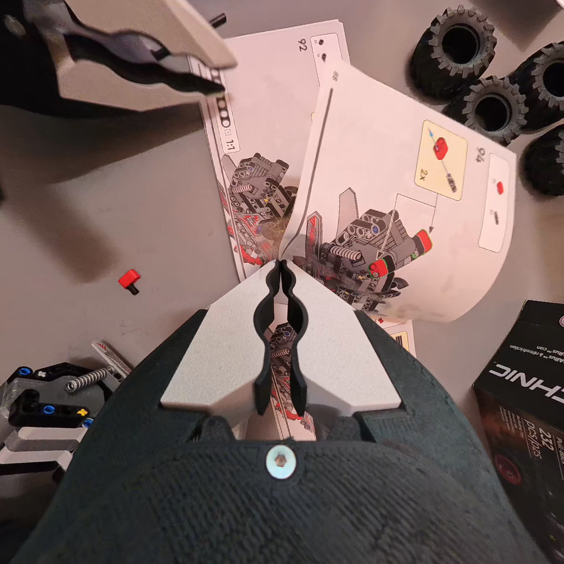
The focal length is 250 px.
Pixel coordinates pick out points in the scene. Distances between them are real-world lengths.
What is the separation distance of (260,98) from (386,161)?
14.3 centimetres

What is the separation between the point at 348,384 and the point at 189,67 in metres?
0.26

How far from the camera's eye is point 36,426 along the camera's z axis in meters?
0.13

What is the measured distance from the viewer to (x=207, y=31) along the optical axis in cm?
14.9

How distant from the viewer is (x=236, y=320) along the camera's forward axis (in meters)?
0.09

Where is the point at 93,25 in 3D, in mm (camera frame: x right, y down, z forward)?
(-89, -121, 121)

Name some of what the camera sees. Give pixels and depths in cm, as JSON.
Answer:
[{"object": "black set box", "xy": [534, 408], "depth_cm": 17.2}, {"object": "black pin", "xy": [129, 279], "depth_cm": 20.0}, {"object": "open booklet", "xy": [273, 90], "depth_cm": 20.8}]

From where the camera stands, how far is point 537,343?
0.20 meters

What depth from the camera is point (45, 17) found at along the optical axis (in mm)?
112

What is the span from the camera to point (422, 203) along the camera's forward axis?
0.416 feet

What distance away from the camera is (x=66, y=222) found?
0.663 ft

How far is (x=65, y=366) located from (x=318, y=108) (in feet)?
0.68

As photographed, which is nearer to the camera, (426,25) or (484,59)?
(484,59)

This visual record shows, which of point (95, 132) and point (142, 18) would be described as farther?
point (95, 132)

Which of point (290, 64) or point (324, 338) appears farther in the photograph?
point (290, 64)

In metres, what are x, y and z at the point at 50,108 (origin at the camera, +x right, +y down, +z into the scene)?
(-0.131, -0.098, 0.145)

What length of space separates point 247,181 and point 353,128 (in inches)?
4.35

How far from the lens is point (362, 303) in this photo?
15.5 cm
